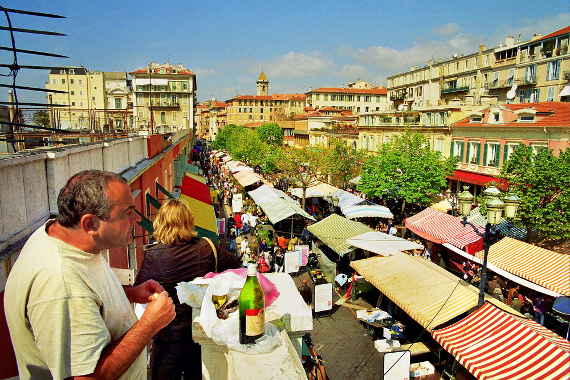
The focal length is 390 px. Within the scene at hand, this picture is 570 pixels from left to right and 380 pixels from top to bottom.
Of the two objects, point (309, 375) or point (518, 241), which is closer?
point (309, 375)

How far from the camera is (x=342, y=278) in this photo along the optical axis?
1314cm

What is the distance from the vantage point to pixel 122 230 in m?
1.75

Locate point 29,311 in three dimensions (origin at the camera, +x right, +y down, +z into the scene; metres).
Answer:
(-0.93, 0.44, 1.40)

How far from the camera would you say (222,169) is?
149 feet

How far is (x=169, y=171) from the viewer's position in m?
16.8

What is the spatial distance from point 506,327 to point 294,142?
66028 mm

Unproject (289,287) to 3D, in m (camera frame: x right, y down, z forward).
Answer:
(0.03, 0.71, 2.78)

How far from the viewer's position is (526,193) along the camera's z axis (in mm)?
14062

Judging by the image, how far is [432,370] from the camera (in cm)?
791

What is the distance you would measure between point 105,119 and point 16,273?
451 inches

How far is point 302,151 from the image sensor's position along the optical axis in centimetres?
2798

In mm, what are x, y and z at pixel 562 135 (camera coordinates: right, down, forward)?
(15820, -3122, 21969)

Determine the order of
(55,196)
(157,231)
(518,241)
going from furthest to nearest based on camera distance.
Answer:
(518,241)
(55,196)
(157,231)

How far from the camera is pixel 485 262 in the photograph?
789cm

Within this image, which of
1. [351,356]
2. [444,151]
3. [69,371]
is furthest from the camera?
[444,151]

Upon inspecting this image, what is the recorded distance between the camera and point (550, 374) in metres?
5.67

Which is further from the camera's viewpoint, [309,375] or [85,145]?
[85,145]

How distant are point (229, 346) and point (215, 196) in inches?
936

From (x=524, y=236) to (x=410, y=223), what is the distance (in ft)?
14.5

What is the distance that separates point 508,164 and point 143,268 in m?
15.8

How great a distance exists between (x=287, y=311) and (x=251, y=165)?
41936 millimetres

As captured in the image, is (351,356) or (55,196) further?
(351,356)
